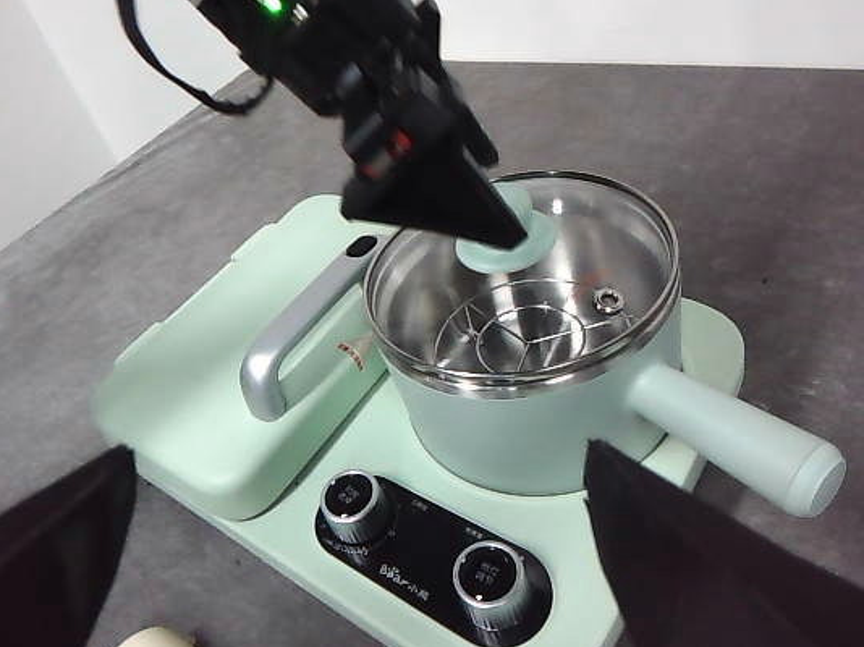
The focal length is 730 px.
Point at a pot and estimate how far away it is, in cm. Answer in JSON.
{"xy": [534, 350], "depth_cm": 34.9}
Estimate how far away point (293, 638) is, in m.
0.416
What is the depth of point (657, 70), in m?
0.753
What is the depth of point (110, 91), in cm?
146.0
